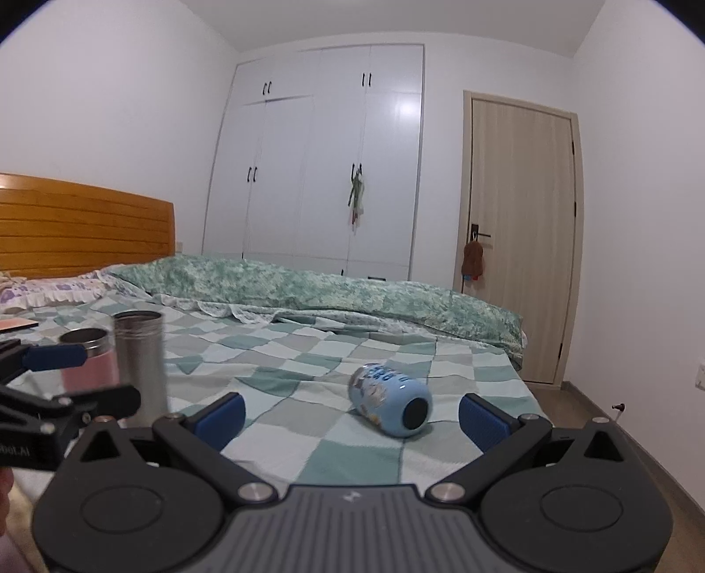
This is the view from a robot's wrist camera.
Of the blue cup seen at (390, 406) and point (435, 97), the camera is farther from point (435, 97).
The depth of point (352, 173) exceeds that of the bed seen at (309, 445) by 179 centimeters.
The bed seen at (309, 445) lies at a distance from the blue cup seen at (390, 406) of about 11 centimeters.
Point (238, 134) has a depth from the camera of 232 centimeters.
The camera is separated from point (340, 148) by 215 centimeters.
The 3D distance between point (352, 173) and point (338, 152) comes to 21 centimeters.
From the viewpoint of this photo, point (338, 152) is 215 centimeters away.
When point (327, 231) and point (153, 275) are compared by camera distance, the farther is point (327, 231).
